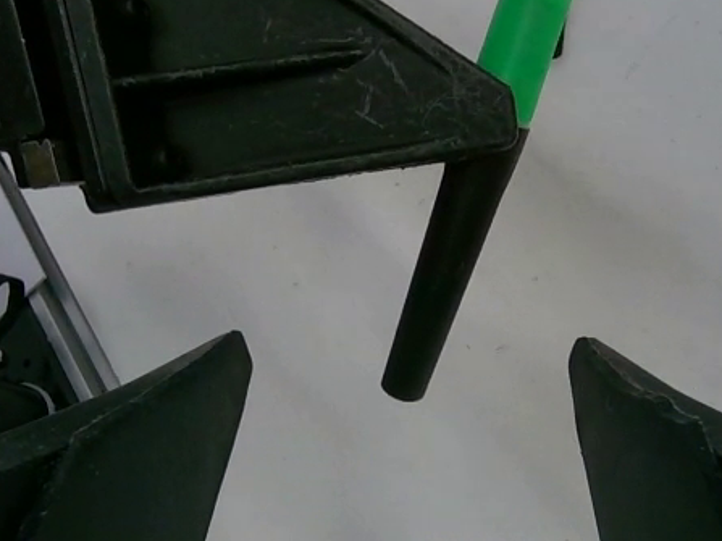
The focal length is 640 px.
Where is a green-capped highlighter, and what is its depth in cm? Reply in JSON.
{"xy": [533, 7], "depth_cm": 12.9}
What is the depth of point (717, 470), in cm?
7.6
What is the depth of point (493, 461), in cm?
33.5
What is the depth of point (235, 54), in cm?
12.9
